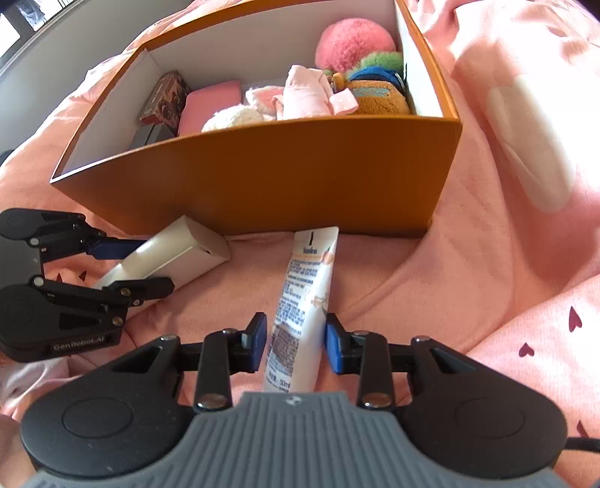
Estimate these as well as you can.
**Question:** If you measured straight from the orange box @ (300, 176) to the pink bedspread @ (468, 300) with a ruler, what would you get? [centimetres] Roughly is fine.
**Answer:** Around 13 centimetres.

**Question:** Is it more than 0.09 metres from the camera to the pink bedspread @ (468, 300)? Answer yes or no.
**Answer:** Yes.

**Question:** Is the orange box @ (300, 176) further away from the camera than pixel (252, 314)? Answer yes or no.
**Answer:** No.

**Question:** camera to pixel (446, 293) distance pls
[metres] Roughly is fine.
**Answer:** Around 0.16 metres.

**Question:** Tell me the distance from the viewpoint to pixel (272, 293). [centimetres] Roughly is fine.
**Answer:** Around 20 centimetres.

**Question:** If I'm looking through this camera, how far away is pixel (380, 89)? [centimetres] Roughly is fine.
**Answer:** Around 18 centimetres.

